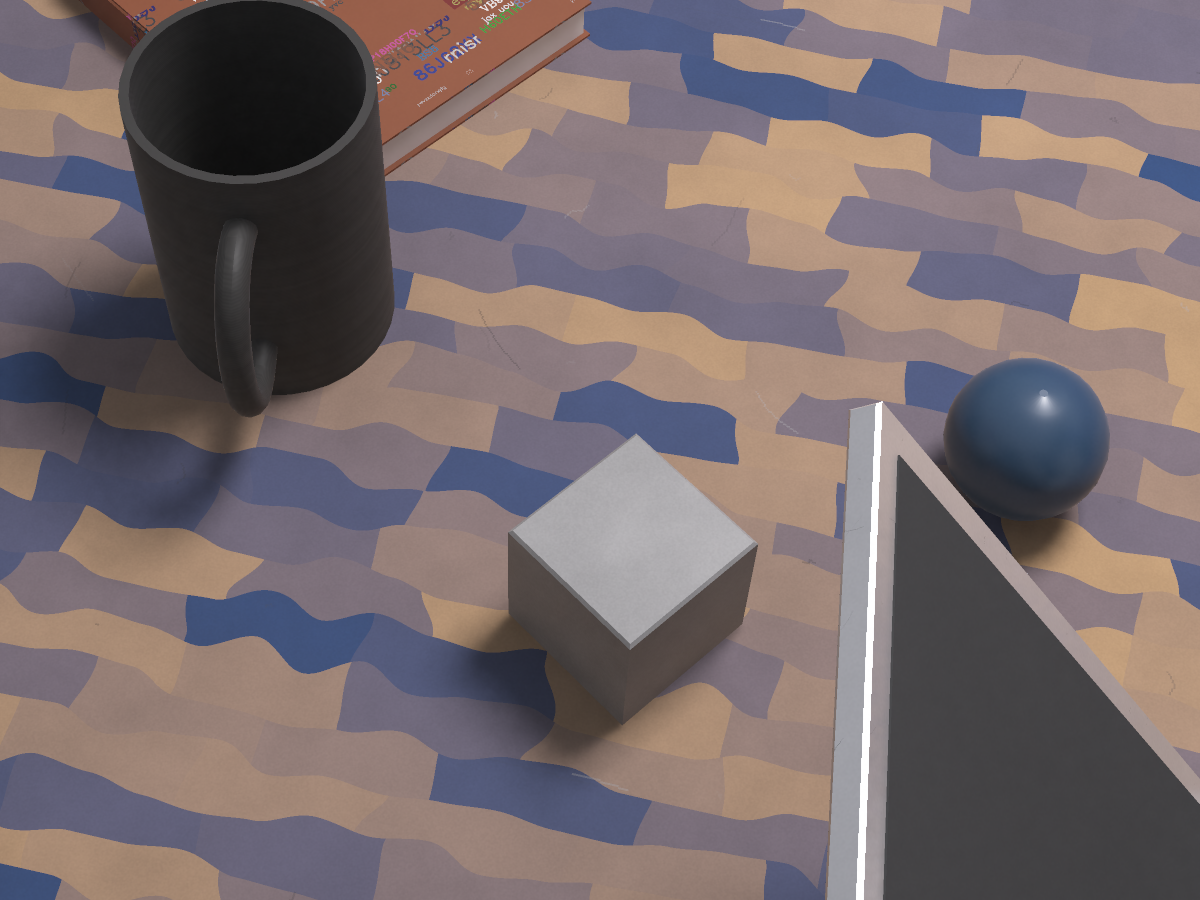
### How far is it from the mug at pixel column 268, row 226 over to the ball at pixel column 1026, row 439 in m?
0.231m

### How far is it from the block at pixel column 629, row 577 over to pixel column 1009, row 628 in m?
0.130m

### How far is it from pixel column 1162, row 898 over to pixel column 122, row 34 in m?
0.466m

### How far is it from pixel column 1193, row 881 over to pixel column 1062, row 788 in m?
0.094m

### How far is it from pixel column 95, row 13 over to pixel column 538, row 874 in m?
0.368m

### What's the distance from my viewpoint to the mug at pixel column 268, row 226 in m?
0.585m

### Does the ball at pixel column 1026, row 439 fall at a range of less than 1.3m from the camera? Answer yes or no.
yes

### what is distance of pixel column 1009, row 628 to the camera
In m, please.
0.469m

